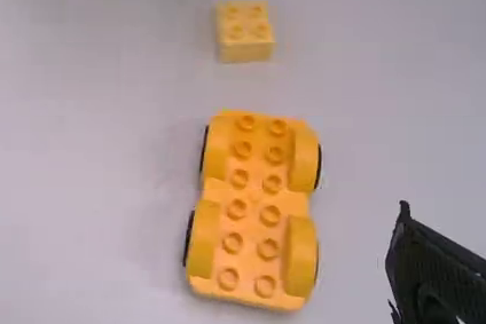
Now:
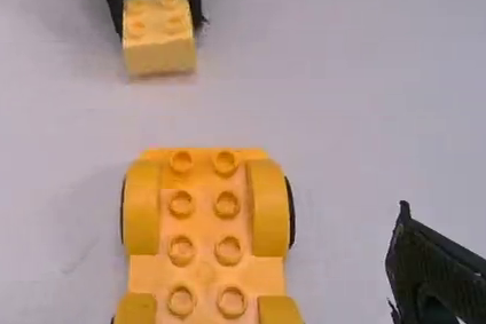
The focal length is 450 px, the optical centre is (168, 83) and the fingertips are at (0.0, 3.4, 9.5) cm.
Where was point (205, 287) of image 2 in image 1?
[254, 204]
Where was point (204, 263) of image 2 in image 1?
[254, 189]
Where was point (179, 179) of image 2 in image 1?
[244, 133]
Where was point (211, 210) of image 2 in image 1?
[263, 156]
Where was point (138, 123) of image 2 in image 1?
[219, 91]
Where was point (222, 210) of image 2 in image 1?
[271, 157]
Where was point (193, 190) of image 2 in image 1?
[252, 142]
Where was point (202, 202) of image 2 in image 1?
[258, 150]
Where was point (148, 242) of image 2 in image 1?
[218, 170]
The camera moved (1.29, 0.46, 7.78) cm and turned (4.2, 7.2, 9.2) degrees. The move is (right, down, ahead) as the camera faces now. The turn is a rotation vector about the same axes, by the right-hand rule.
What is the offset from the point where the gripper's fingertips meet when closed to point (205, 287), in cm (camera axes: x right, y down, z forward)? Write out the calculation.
Match in image 1: (254, 204)
Lens distortion: small
With the camera's turn undone = (254, 204) rotated by (-4.2, -7.2, -9.2) degrees = (219, 226)
Parallax in y = 226 - 287 = -61 px
Pixels from centre = 226 - 83 = 143 px
Depth = (focal length * move down - pixels from centre * move ahead) / parallax = (450 * 0.46 - 143 * 7.78) / (-61) = (207 - 1112.54) / (-61) = -905.54 / (-61) = 14.8 cm
Right of the camera = (x - centre x) * depth / focal length = (205 - 168) * 14.8 / 450 = 1.2 cm
Down from the camera = (y - centre y) * depth / focal length = (287 - 83) * 14.8 / 450 = 6.7 cm
From the fingertips = (right, down, depth) - fingertips = (1.2, 6.7, 14.8) - (0.0, 3.4, 9.5) = (1.2, 3.3, 5.3) cm
Between the fingers? no
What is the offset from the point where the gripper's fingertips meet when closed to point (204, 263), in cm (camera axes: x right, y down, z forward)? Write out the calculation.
Match in image 1: (254, 189)
Lens distortion: small
With the camera's turn undone = (254, 189) rotated by (-4.2, -7.2, -9.2) degrees = (216, 211)
Parallax in y = 211 - 263 = -52 px
Pixels from centre = 211 - 83 = 128 px
Depth = (focal length * move down - pixels from centre * move ahead) / parallax = (450 * 0.46 - 128 * 7.78) / (-52) = (207 - 995.84) / (-52) = -788.84 / (-52) = 15.2 cm
Right of the camera = (x - centre x) * depth / focal length = (204 - 168) * 15.2 / 450 = 1.2 cm
Down from the camera = (y - centre y) * depth / focal length = (263 - 83) * 15.2 / 450 = 6.1 cm
From the fingertips = (right, down, depth) - fingertips = (1.2, 6.1, 15.2) - (0.0, 3.4, 9.5) = (1.2, 2.7, 5.7) cm
Between the fingers? no
